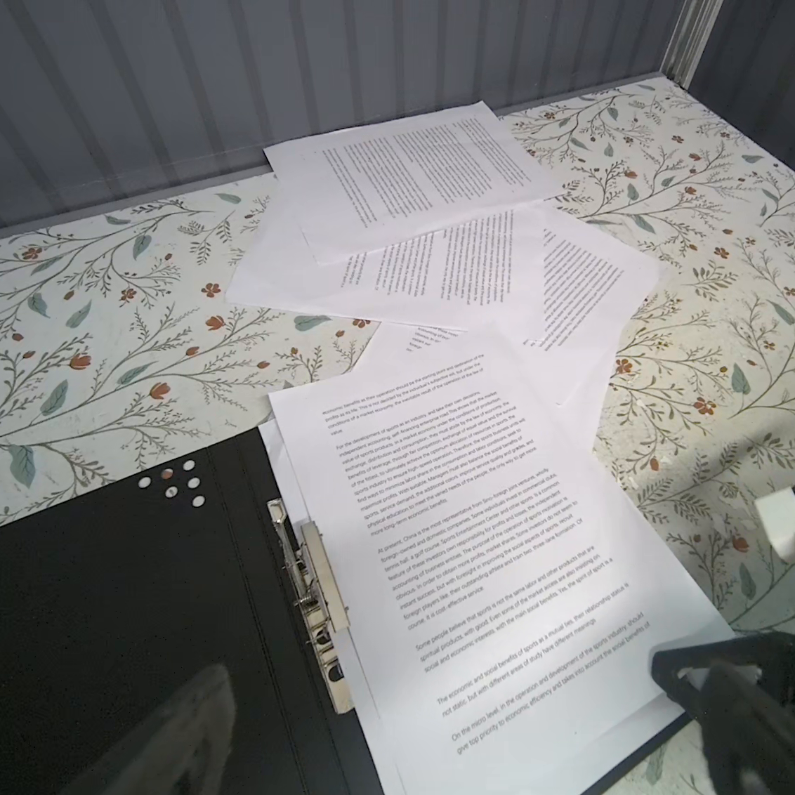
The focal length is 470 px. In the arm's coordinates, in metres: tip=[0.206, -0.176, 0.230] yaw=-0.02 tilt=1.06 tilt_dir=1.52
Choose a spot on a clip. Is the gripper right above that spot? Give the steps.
Clip: at (323, 583)
Going straight down, the gripper lands at: (437, 738)
Error right in the picture ≈ -0.074 m
Error up in the picture ≈ 0.076 m
Picture right, in the arm's axes = (cos(yaw), sin(yaw)) = (cos(-0.02), sin(-0.02)) = (1.000, -0.020)
Picture up, in the arm's axes = (-sin(yaw), cos(yaw)) = (0.020, 1.000)
Move = error right × picture right + error up × picture up = -0.074 × (1.000, -0.020) + 0.076 × (0.020, 1.000) = (-0.072, 0.077) m
Target = tip + move = (0.206, -0.176) + (-0.072, 0.077) = (0.134, -0.099) m
Length of the move = √((-0.072)² + 0.077²) = 0.105 m
Lined up (within 0.02 m)? 0.105 ≥ 0.02, so no
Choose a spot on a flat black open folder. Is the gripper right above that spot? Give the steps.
Flat black open folder: at (7, 656)
Going straight down, the gripper lands at: (437, 738)
Error right in the picture ≈ -0.256 m
Error up in the picture ≈ 0.039 m
Picture right, in the arm's axes = (cos(yaw), sin(yaw)) = (cos(-0.02), sin(-0.02)) = (1.000, -0.020)
Picture up, in the arm's axes = (-sin(yaw), cos(yaw)) = (0.020, 1.000)
Move = error right × picture right + error up × picture up = -0.256 × (1.000, -0.020) + 0.039 × (0.020, 1.000) = (-0.255, 0.044) m
Target = tip + move = (0.206, -0.176) + (-0.255, 0.044) = (-0.049, -0.132) m
Length of the move = √((-0.255)² + 0.044²) = 0.259 m
Lined up (within 0.02 m)? 0.259 ≥ 0.02, so no
